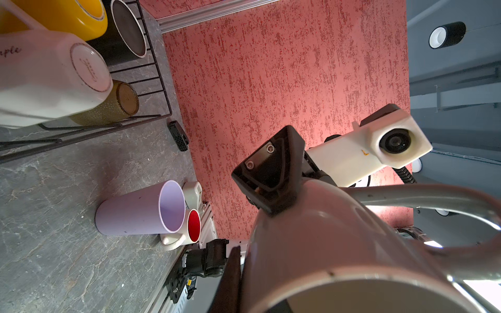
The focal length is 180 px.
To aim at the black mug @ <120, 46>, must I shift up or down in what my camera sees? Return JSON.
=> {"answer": "up"}
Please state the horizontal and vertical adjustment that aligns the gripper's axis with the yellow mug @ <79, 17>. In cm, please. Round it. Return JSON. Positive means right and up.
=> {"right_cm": -19, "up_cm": 13}
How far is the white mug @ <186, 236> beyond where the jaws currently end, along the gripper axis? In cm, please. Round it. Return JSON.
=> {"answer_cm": 25}
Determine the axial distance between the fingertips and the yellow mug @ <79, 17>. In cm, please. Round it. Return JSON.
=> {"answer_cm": 19}
